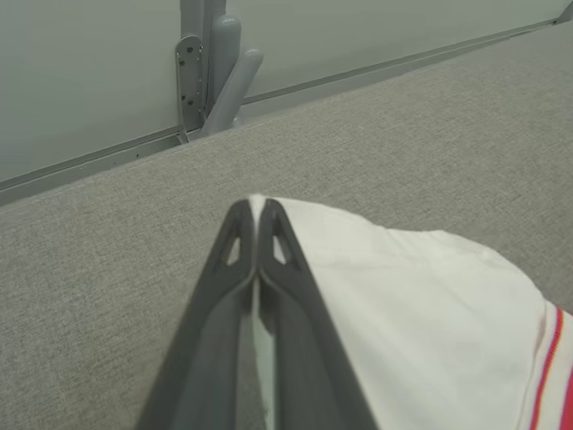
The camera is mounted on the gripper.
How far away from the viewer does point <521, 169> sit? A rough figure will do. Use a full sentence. The depth of point <521, 169> is 12 inches.
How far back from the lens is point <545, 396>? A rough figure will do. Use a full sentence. As far as I can tell, point <545, 396> is 8 inches from the camera.
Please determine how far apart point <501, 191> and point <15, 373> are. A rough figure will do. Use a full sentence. The direct distance between point <501, 191> and point <15, 373> works out to 12 inches.
